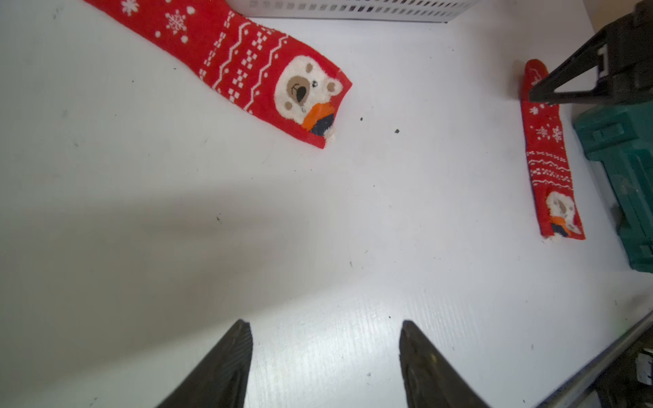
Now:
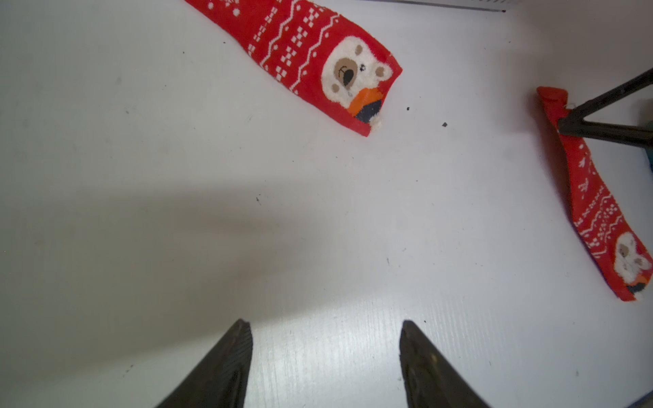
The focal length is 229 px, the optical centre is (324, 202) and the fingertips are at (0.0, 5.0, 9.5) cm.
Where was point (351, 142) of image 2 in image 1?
[308, 155]
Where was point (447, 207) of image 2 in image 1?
[404, 207]
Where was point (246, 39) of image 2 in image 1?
[197, 64]
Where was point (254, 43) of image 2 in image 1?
[204, 67]
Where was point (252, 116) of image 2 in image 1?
[207, 138]
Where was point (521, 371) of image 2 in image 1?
[483, 352]
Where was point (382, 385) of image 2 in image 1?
[352, 382]
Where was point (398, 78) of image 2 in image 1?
[348, 91]
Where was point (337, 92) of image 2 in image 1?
[290, 109]
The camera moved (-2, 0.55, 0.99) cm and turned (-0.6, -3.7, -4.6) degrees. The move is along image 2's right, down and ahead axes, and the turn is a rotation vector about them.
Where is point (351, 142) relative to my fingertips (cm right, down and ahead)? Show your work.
Same point in image 1: (308, 155)
Lens distortion: small
Corrected for the turn = (308, 155) rotated by (0.6, 3.7, 4.6) degrees = (327, 152)
Shift in x = 327 - 351 = -24 px
Pixels from centre = 327 - 324 = 3 px
Depth = (focal length · move right - pixels from centre · move ahead) / shift = (229 · (-2) - 3 · 0.99) / (-24) = (-458 - 2.97) / (-24) = -460.97 / (-24) = 19.2 cm
Right of the camera ≈ 2.2 cm
Down from the camera ≈ -4.7 cm
Offset = (right, down, depth) - fingertips = (2.2, -4.7, 19.2) - (0.0, 5.0, 9.5) = (2.2, -9.7, 9.7) cm
Between the fingers? no
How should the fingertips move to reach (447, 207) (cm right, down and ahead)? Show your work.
Same point in image 1: (404, 207)
Lens distortion: small
Corrected for the turn = (404, 207) rotated by (0.6, 3.7, 4.6) degrees = (420, 212)
Shift in x = 420 - 447 = -27 px
Pixels from centre = 420 - 324 = 96 px
Depth = (focal length · move right - pixels from centre · move ahead) / shift = (229 · (-2) - 96 · 0.99) / (-27) = (-458 - 95.04) / (-27) = -553.04 / (-27) = 20.5 cm
Right of the camera = (x - centre x) · depth / focal length = (447 - 324) · 20.5 / 229 = 11.0 cm
Down from the camera = (y - centre y) · depth / focal length = (207 - 202) · 20.5 / 229 = 0.4 cm
Offset = (right, down, depth) - fingertips = (11.0, 0.4, 20.5) - (0.0, 5.0, 9.5) = (11.0, -4.6, 11.0) cm
Between the fingers? no
